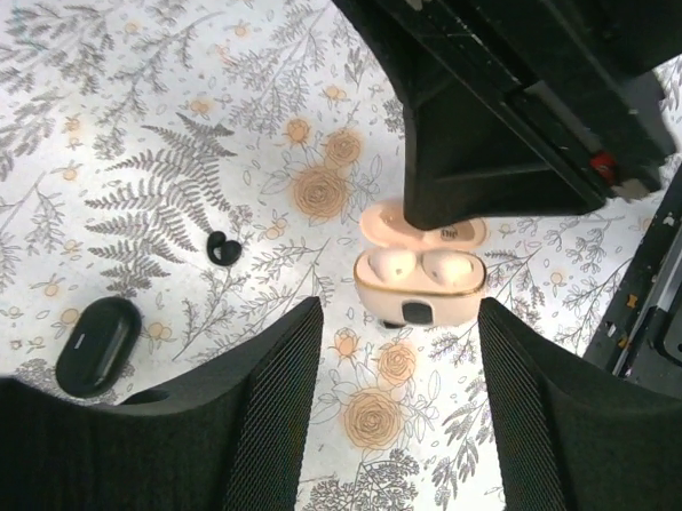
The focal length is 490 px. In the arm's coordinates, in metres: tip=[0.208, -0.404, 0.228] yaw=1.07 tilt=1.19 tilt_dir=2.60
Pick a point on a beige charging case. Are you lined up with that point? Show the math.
Beige charging case: pixel (422, 290)
Where the gripper would land if lowered vertically: (376, 359)
Offset right in the picture ≈ 0.011 m
Offset up in the picture ≈ 0.013 m
Picture right, in the arm's axes = (cos(yaw), sin(yaw)) = (cos(1.07), sin(1.07)) = (0.480, 0.877)
Picture up, in the arm's axes = (-sin(yaw), cos(yaw)) = (-0.877, 0.480)
Move = offset right × picture right + offset up × picture up = 0.011 × (0.480, 0.877) + 0.013 × (-0.877, 0.480) = (-0.006, 0.016) m
Target = tip + move = (0.208, -0.404) + (-0.006, 0.016) = (0.202, -0.388) m
Distance to move = √((-0.006)² + 0.016²) = 0.017 m
Lined up (within 0.02 m)? 0.017 < 0.02, so yes
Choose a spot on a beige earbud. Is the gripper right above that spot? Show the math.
Beige earbud: pixel (391, 264)
Where the gripper would land if lowered vertically: (376, 359)
Offset right in the picture ≈ -0.001 m
Offset up in the picture ≈ 0.022 m
Picture right, in the arm's axes = (cos(yaw), sin(yaw)) = (cos(1.07), sin(1.07)) = (0.480, 0.877)
Picture up, in the arm's axes = (-sin(yaw), cos(yaw)) = (-0.877, 0.480)
Move = offset right × picture right + offset up × picture up = -0.001 × (0.480, 0.877) + 0.022 × (-0.877, 0.480) = (-0.020, 0.010) m
Target = tip + move = (0.208, -0.404) + (-0.020, 0.010) = (0.188, -0.394) m
Distance to move = √((-0.020)² + 0.010²) = 0.022 m
Lined up (within 0.02 m)? 0.022 ≥ 0.02, so no
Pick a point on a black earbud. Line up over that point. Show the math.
Black earbud: pixel (223, 250)
Where the gripper would land if lowered vertically: (376, 359)
Offset right in the picture ≈ -0.112 m
Offset up in the picture ≈ 0.074 m
Picture right, in the arm's axes = (cos(yaw), sin(yaw)) = (cos(1.07), sin(1.07)) = (0.480, 0.877)
Picture up, in the arm's axes = (-sin(yaw), cos(yaw)) = (-0.877, 0.480)
Move = offset right × picture right + offset up × picture up = -0.112 × (0.480, 0.877) + 0.074 × (-0.877, 0.480) = (-0.119, -0.063) m
Target = tip + move = (0.208, -0.404) + (-0.119, -0.063) = (0.089, -0.467) m
Distance to move = √((-0.119)² + (-0.063)²) = 0.135 m
Lined up before the move (within 0.02 m)? 0.135 ≥ 0.02, so no
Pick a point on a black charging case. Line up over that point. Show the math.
Black charging case: pixel (95, 353)
Where the gripper would land if lowered vertically: (376, 359)
Offset right in the picture ≈ -0.182 m
Offset up in the picture ≈ -0.001 m
Picture right, in the arm's axes = (cos(yaw), sin(yaw)) = (cos(1.07), sin(1.07)) = (0.480, 0.877)
Picture up, in the arm's axes = (-sin(yaw), cos(yaw)) = (-0.877, 0.480)
Move = offset right × picture right + offset up × picture up = -0.182 × (0.480, 0.877) + (-0.001) × (-0.877, 0.480) = (-0.086, -0.160) m
Target = tip + move = (0.208, -0.404) + (-0.086, -0.160) = (0.122, -0.564) m
Distance to move = √((-0.086)² + (-0.160)²) = 0.182 m
Lined up before the move (within 0.02 m)? 0.182 ≥ 0.02, so no
